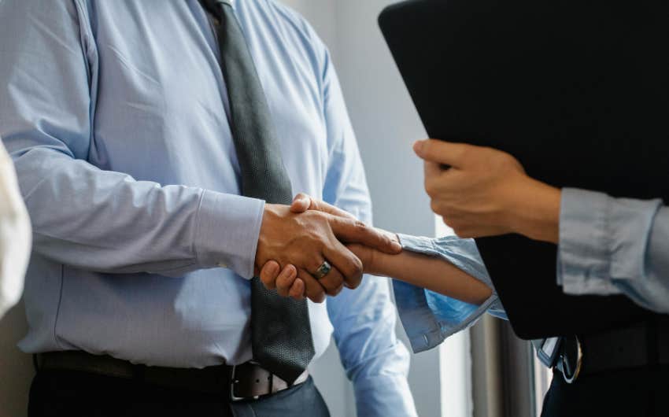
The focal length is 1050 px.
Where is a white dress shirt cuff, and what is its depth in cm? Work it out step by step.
Pixel: (228, 231)
Endpoints: (227, 193), (231, 269)
Apparent span = sqrt((231 - 227)^2 + (269 - 193)^2) = 76 px
Actual span: about 8.9 cm
Depth = focal length * actual span / apparent span = 1050 * 8.9 / 76 = 123.0 cm
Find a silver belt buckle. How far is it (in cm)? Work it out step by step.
Pixel: (237, 381)
Endpoints: (230, 385), (273, 388)
Apparent span = sqrt((273 - 230)^2 + (388 - 385)^2) = 43 px
Actual span: about 5.3 cm
Depth = focal length * actual span / apparent span = 1050 * 5.3 / 43 = 129.4 cm
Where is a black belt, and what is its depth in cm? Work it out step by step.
Pixel: (175, 377)
Endpoints: (35, 360), (302, 381)
Apparent span = sqrt((302 - 35)^2 + (381 - 360)^2) = 268 px
Actual span: about 32.3 cm
Depth = focal length * actual span / apparent span = 1050 * 32.3 / 268 = 126.5 cm
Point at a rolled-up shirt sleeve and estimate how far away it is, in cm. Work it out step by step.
Pixel: (438, 307)
Endpoints: (421, 351), (460, 239)
Apparent span = sqrt((460 - 421)^2 + (351 - 239)^2) = 119 px
Actual span: about 14.7 cm
Depth = focal length * actual span / apparent span = 1050 * 14.7 / 119 = 129.7 cm
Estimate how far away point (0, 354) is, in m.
1.383
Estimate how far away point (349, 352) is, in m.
1.543
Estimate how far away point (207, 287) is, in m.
1.293
